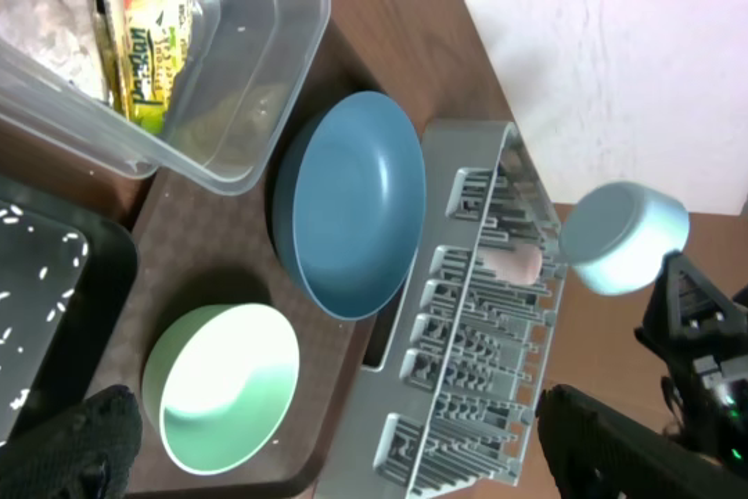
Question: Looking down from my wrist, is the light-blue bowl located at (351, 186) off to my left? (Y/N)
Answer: N.

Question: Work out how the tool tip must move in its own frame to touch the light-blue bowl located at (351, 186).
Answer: Right by 1.4 cm, down by 6.8 cm and forward by 36.0 cm.

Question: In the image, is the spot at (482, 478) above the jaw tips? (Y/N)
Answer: N.

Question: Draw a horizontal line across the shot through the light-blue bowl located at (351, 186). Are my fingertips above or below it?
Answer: Below.

